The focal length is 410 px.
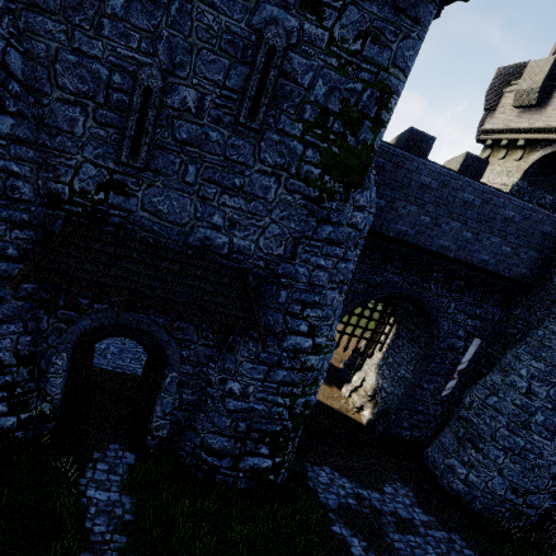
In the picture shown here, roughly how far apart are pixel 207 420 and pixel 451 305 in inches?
436

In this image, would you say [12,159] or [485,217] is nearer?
[12,159]

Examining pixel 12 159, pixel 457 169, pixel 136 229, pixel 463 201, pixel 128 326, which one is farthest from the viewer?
pixel 457 169

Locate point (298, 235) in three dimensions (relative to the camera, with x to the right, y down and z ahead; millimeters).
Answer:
(494, -1067, 11175)

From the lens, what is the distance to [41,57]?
8.54 m

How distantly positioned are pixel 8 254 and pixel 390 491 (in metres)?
14.7

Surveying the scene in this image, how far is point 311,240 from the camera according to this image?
11.3 meters

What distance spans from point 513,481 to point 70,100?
1874cm

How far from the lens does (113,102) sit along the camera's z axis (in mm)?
9121

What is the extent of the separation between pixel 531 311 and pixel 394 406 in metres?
6.72

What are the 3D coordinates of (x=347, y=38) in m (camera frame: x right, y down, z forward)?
(1.47, -5.30, 10.05)

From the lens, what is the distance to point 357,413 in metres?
20.6

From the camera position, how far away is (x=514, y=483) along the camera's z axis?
50.5ft

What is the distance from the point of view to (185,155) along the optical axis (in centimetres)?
984

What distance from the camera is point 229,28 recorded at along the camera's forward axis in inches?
368

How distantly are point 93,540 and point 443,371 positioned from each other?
1527 centimetres

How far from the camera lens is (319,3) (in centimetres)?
969

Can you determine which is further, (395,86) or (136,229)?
(395,86)

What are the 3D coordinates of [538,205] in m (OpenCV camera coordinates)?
(11.86, -3.17, 20.56)

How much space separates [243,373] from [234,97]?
22.9ft

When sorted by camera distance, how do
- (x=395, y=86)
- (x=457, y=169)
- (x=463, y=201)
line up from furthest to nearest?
(x=457, y=169) → (x=463, y=201) → (x=395, y=86)

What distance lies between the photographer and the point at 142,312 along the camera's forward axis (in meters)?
10.7

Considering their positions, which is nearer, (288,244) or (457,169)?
(288,244)
